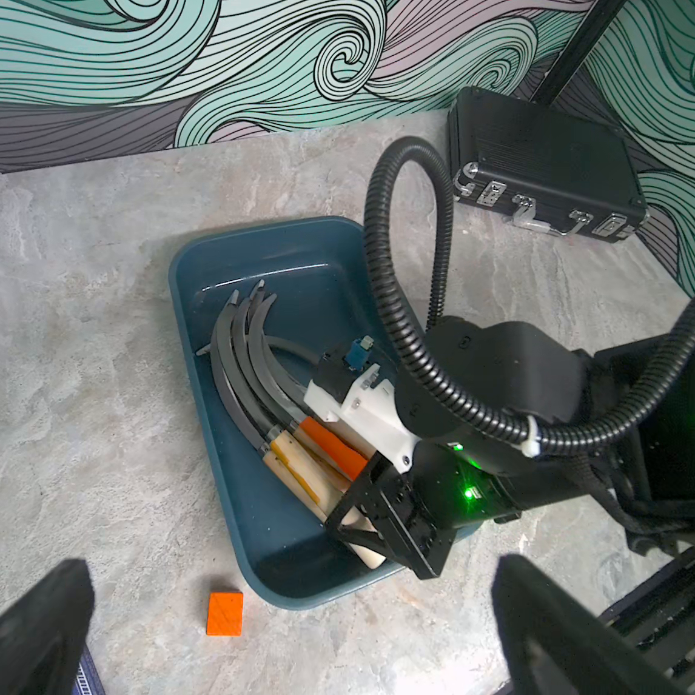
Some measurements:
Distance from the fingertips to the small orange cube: 302 mm.
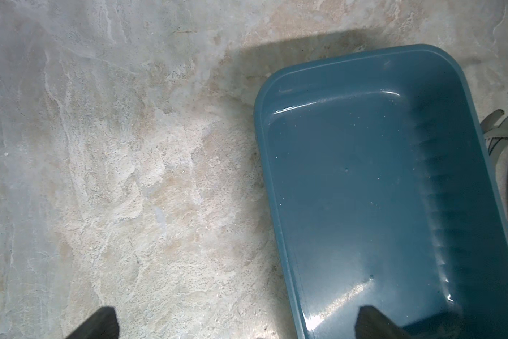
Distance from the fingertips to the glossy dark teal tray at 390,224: 296 mm.
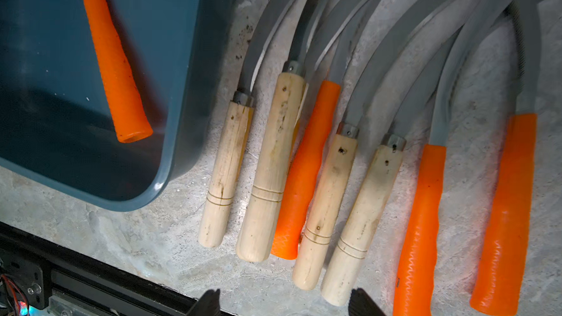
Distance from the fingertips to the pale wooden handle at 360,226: 96 mm.
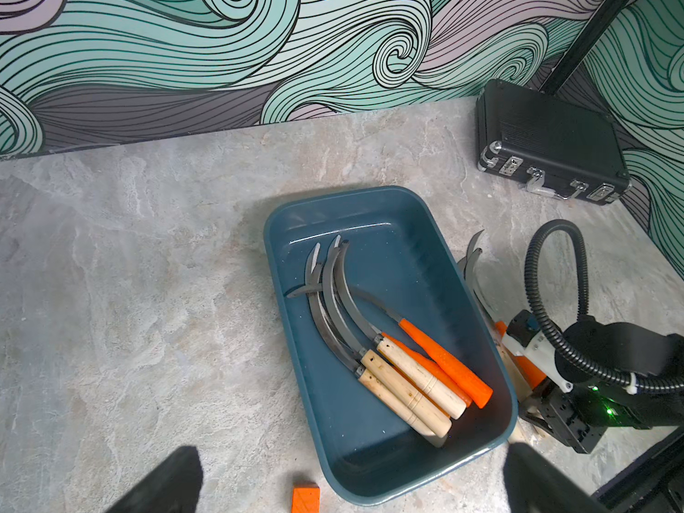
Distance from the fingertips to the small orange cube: 293 mm.
